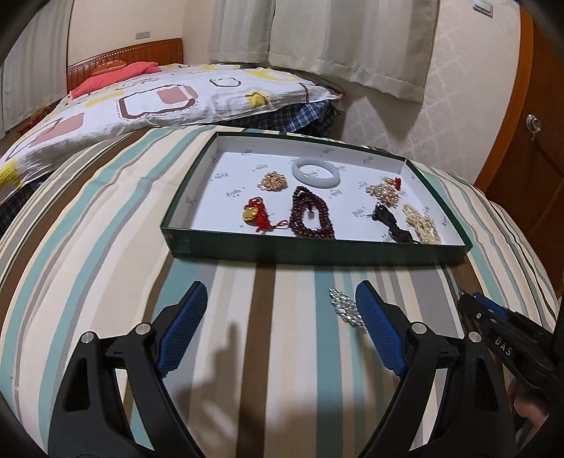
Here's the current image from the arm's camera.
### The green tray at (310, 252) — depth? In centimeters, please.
17.4 cm

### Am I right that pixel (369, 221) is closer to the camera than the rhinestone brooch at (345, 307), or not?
no

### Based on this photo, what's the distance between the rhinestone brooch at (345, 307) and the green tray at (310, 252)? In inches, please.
2.1 in

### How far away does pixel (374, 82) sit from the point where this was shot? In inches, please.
27.2 in

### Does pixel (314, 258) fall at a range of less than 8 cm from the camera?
no

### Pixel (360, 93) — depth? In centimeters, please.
81.0 cm

